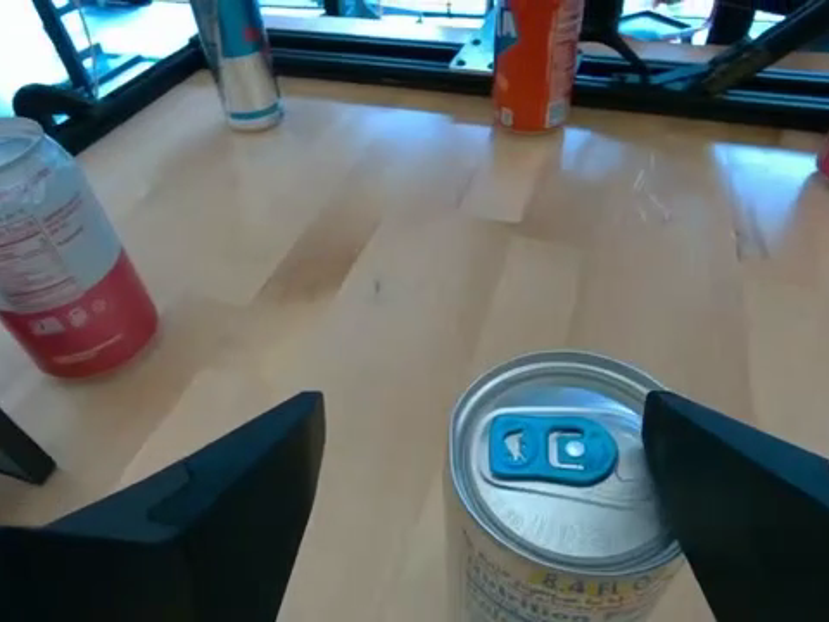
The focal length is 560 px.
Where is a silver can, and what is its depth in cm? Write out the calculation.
Position in the image: (246, 71)
Edges: (211, 69), (269, 54)
Span in pixels = √((269 − 211)² + (69 − 54)²) = 60 px
Physical span ≈ 4.9 cm
Depth = focal length × physical span ÷ span in pixels = 560 × 4.9 ÷ 60 = 45.7 cm
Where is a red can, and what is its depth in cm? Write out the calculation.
Position in the image: (537, 26)
Edges: (495, 62), (576, 68)
Span in pixels = √((576 − 495)² + (68 − 62)²) = 81 px
Physical span ≈ 6.3 cm
Depth = focal length × physical span ÷ span in pixels = 560 × 6.3 ÷ 81 = 43.6 cm
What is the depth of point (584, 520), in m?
0.102
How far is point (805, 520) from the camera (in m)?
0.066
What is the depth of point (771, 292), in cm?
32.7
